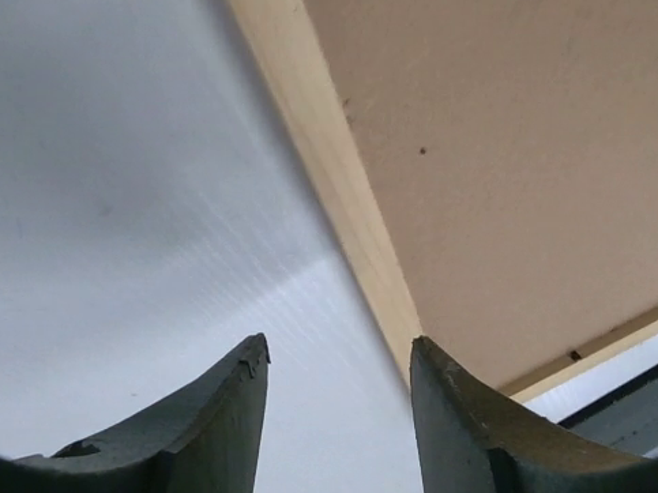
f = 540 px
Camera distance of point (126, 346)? 18.3 centimeters.
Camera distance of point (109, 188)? 14.7 centimeters.
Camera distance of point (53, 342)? 17.2 centimeters.
